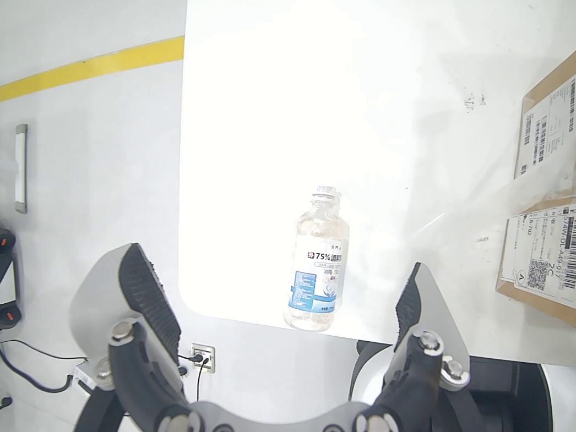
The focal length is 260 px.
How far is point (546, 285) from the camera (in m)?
0.224
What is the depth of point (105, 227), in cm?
122.0
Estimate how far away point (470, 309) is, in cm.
32.4
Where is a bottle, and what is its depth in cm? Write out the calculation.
Position in the image: (321, 230)
Opposite edges: (293, 254), (345, 262)
Apparent span = √((345 − 293)² + (262 − 254)²) = 53 px
Real span ≈ 5.8 cm
Depth = focal length × real span / apparent span = 260 × 5.8 / 53 = 28.5 cm
